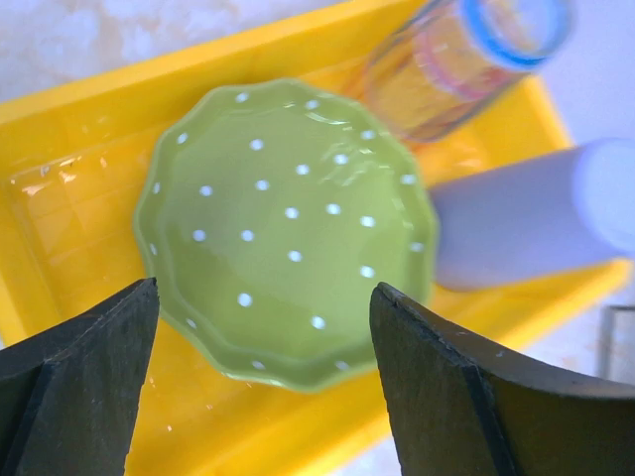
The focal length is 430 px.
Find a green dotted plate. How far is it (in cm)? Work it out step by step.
Location: (283, 218)
Opposite edges: (187, 337), (383, 128)
Span in the image = sqrt((383 - 187)^2 + (337 - 128)^2) = 287 px
Actual span: about 19.0 cm
Depth = focal length * actual span / span in the image = 430 * 19.0 / 287 = 28.5 cm
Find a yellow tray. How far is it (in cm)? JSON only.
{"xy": [38, 161], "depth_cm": 26.2}
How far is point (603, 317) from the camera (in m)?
0.357
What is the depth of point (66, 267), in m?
0.266
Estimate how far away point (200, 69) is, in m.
0.251
